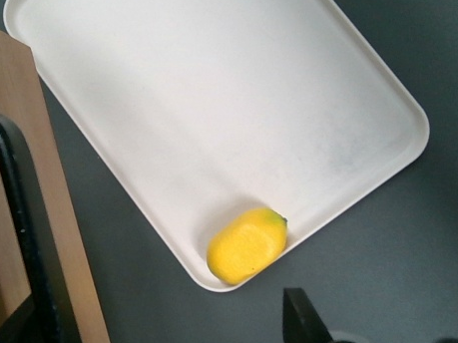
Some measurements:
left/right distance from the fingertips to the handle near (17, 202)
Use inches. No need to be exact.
left by 2 in
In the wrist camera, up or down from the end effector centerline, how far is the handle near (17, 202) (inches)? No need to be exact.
up by 2 in
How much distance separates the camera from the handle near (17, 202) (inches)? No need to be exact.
5 in
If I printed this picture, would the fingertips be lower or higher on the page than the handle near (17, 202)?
lower
